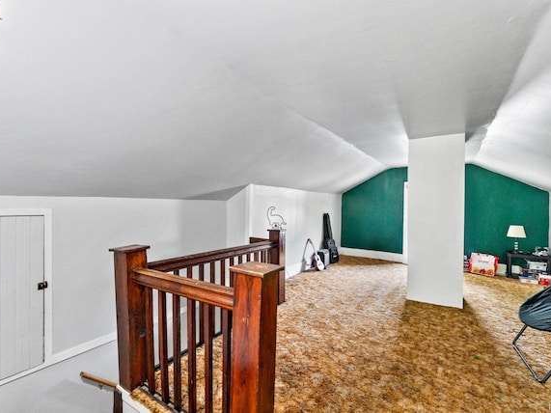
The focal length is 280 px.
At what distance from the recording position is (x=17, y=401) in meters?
2.58

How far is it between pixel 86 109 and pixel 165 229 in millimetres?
2184

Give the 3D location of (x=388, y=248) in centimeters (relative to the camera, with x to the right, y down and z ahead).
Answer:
(269, 101, 689)

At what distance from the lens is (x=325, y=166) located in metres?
5.07

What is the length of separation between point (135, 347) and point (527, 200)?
22.6 ft

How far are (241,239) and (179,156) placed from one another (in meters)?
2.00

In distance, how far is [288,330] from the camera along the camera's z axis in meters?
2.86

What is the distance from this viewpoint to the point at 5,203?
2.51 m

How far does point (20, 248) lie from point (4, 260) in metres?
0.15

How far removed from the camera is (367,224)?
722 cm

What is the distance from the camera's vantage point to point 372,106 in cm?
282

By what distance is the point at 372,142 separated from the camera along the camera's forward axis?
432 centimetres

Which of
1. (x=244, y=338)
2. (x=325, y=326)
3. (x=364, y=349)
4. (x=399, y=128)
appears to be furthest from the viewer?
(x=399, y=128)

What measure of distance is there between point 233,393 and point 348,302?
274cm

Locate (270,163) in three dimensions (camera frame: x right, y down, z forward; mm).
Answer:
(-78, -617, 4051)

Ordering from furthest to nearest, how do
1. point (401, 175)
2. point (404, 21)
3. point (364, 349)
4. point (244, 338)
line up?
point (401, 175) → point (364, 349) → point (404, 21) → point (244, 338)

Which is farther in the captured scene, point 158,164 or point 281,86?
point 158,164

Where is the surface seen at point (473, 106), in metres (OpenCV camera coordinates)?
(1.84, -0.93, 2.71)

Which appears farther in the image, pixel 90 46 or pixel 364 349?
pixel 364 349

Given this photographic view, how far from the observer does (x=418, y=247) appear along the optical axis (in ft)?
12.1

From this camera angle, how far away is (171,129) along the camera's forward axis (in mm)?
2505

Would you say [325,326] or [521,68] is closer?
[521,68]

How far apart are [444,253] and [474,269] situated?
8.99 ft
